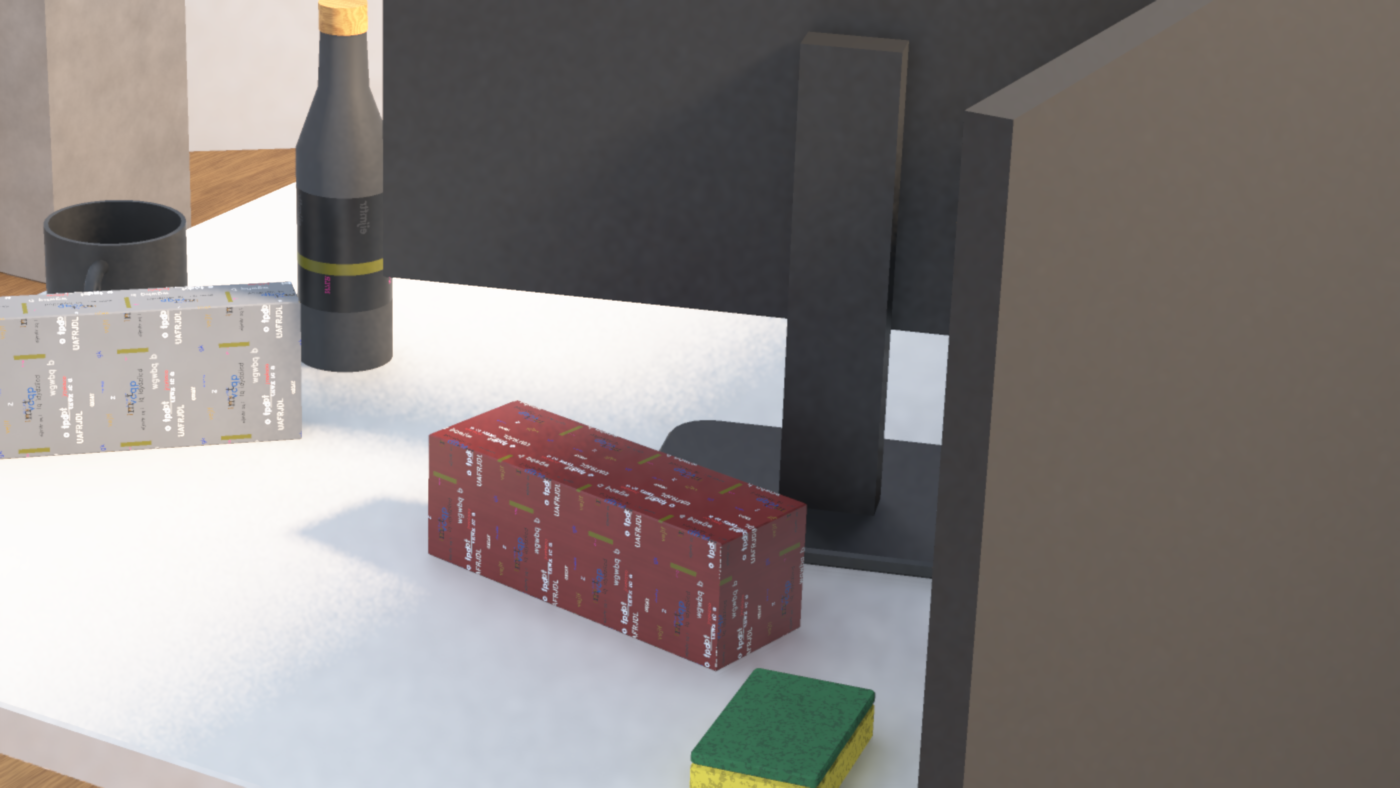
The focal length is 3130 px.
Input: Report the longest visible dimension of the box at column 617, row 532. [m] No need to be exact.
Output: About 0.2 m, I think.
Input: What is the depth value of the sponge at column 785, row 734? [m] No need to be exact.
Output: Around 1.5 m.
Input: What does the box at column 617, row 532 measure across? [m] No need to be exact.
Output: The box at column 617, row 532: about 0.1 m.
